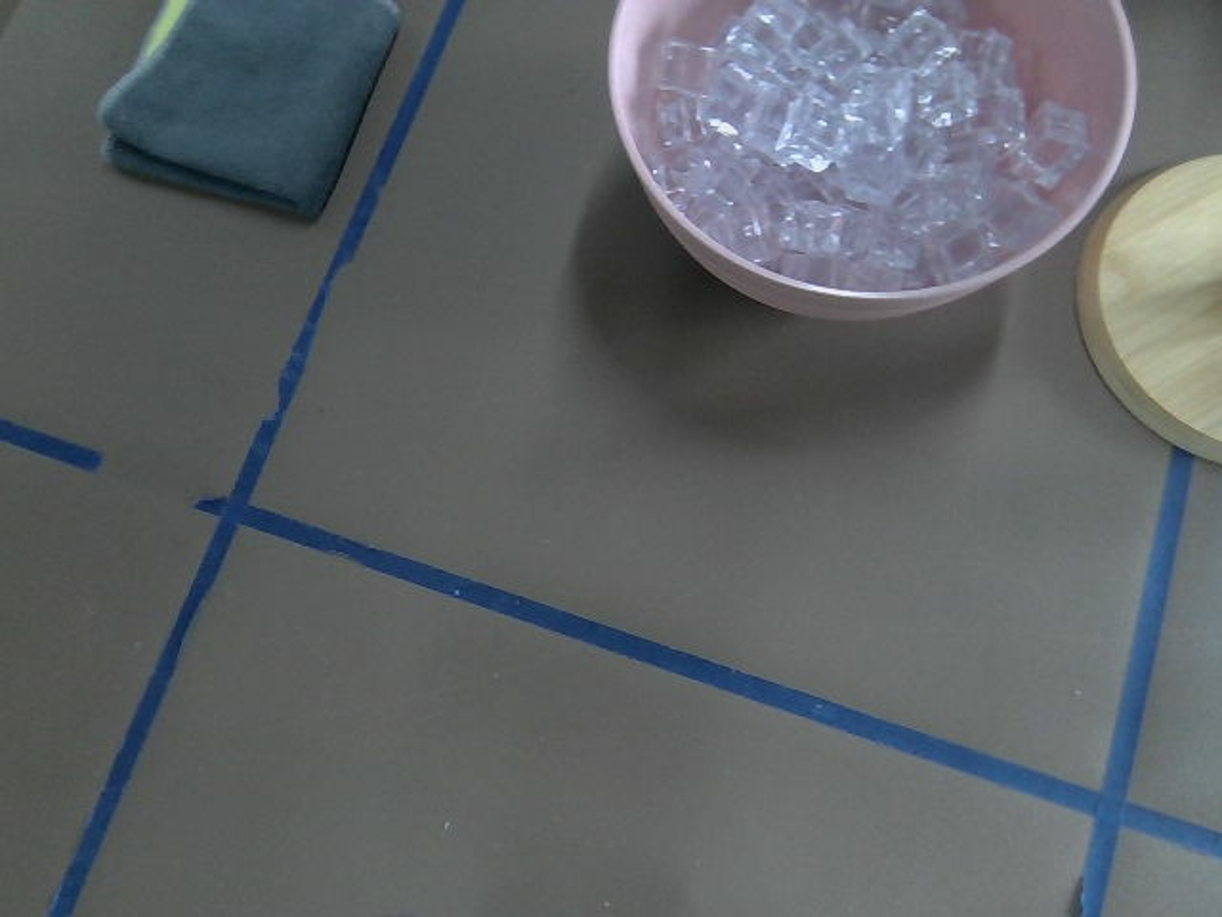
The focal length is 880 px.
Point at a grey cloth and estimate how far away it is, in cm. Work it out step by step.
Pixel: (243, 109)
Edge pixels: (141, 57), (364, 112)
Size in pixels = sqrt((364 - 141)^2 + (112 - 57)^2) = 230 px
Real size ≈ 11.8 cm
Distance from the camera = focal length * real size / size in pixels = 880 * 11.8 / 230 = 45.1 cm
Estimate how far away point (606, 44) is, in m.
0.46
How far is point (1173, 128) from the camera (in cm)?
43.0
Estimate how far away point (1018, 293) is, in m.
0.41
